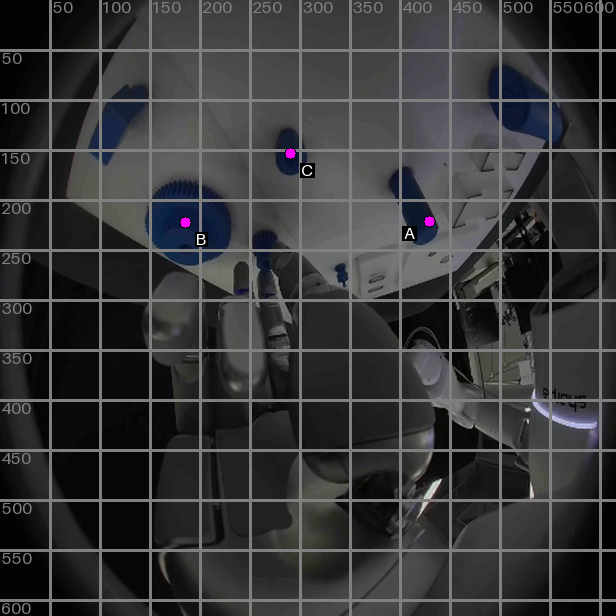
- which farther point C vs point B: Point B.
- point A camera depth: 74 mm.
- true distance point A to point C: 75 mm.
